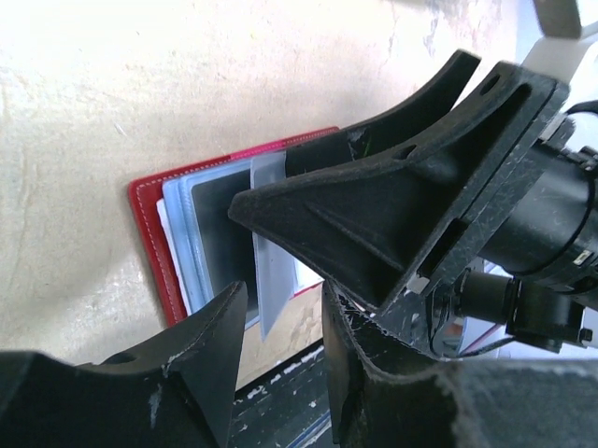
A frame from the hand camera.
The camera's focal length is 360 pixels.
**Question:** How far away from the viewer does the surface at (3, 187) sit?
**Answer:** The camera depth at the surface at (3, 187) is 128 mm.

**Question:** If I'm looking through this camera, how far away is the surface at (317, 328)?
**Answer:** From where the picture was taken, the surface at (317, 328) is about 280 mm away.

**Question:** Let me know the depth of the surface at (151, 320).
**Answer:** The camera sees the surface at (151, 320) at a depth of 177 mm.

